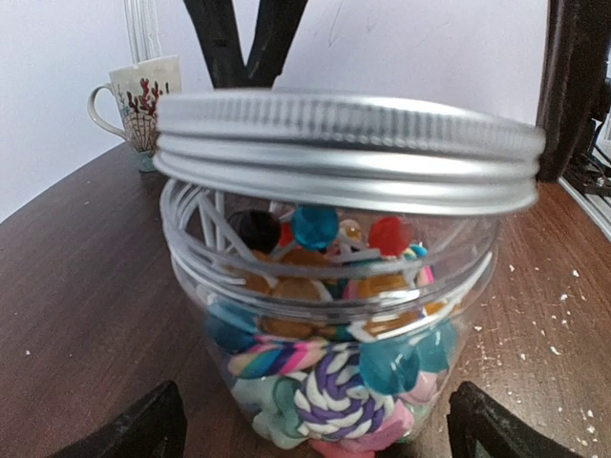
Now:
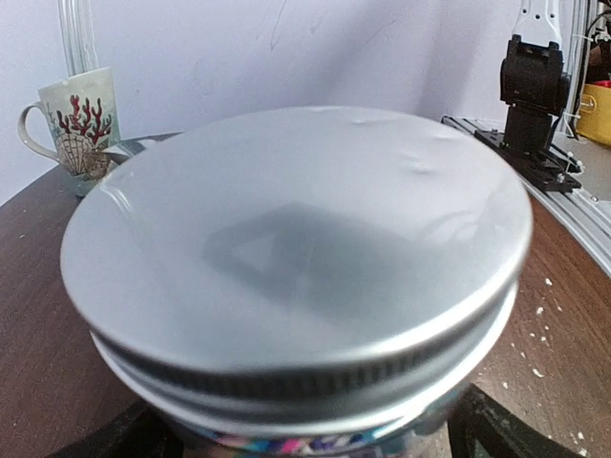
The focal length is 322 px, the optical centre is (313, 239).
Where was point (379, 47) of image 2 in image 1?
[432, 48]
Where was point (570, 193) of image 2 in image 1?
[608, 197]
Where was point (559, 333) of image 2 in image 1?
[580, 319]
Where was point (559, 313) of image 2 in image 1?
[583, 302]
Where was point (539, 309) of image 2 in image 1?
[564, 296]
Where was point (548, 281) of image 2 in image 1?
[575, 273]
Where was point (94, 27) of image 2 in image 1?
[157, 18]
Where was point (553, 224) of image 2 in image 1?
[588, 224]
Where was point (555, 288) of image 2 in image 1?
[581, 280]
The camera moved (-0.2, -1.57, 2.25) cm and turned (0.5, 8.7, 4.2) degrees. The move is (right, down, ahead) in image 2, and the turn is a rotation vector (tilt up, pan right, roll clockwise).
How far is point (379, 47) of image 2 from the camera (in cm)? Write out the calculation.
Same point in image 1: (432, 48)
Lens distortion: too large to triangulate
Depth ~ 48.7 cm
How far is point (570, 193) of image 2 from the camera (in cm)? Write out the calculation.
Same point in image 1: (608, 197)
Lens distortion: too large to triangulate
Depth ~ 28.4 cm
